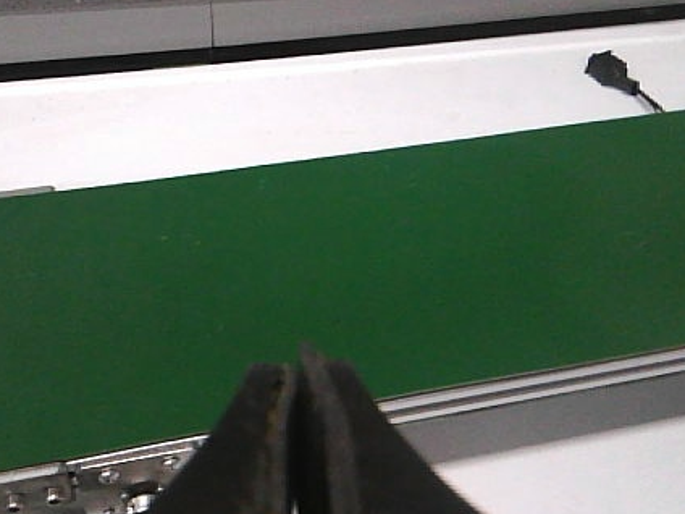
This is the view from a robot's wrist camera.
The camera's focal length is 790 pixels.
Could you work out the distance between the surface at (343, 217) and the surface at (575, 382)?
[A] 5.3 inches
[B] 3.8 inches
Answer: [A]
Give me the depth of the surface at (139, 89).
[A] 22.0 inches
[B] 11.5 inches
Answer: [A]
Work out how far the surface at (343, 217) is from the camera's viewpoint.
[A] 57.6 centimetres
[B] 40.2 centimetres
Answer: [B]
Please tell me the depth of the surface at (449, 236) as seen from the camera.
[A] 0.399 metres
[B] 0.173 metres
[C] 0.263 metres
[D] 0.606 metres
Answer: [A]
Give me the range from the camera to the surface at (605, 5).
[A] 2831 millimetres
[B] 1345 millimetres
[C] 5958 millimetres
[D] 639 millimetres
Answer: [D]
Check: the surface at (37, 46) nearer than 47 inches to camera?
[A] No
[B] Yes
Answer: [B]
